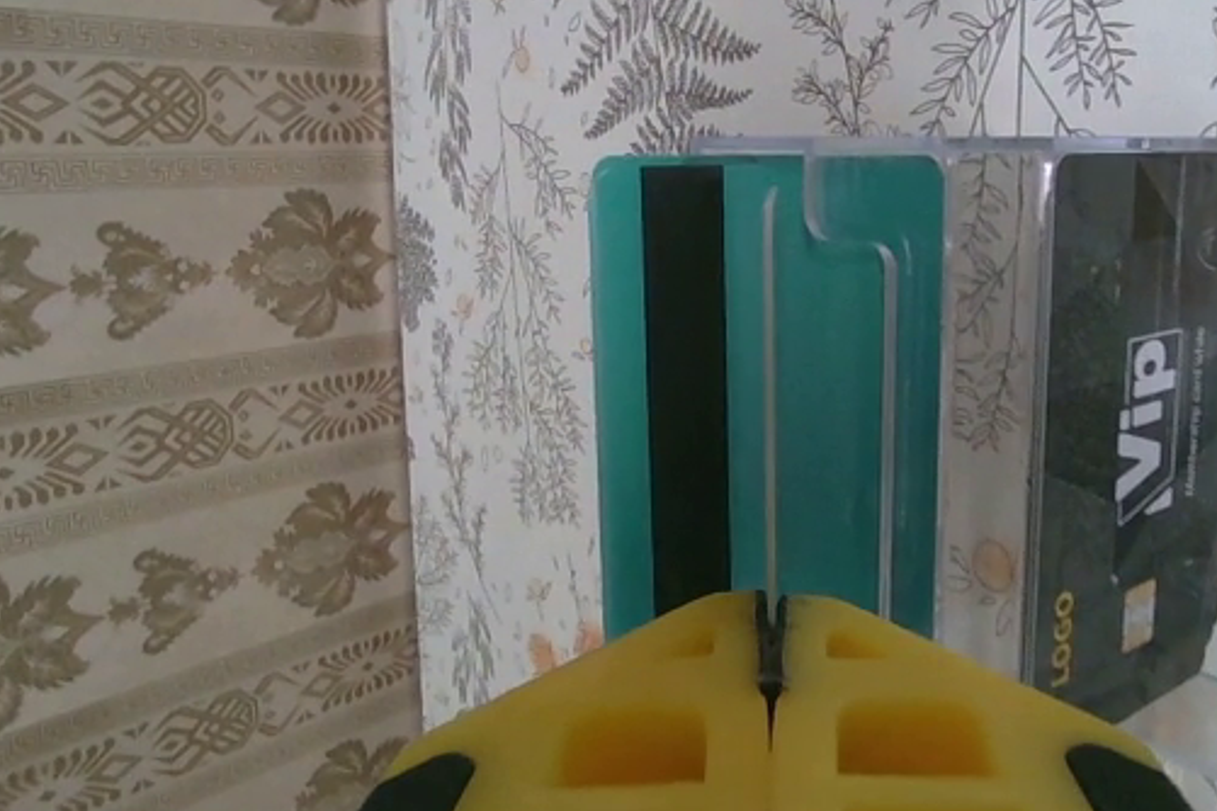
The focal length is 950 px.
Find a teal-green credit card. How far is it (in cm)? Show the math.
Location: (768, 287)
Edges: (595, 396), (937, 393)
Apparent size = √((937 - 595)² + (396 - 393)²) = 342 px
Physical size ≈ 5.4 cm
Distance = focal length × physical size / apparent size = 950 × 5.4 / 342 = 15.0 cm
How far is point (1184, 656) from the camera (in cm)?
16.6
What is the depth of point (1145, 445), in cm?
14.9
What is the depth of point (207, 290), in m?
0.40
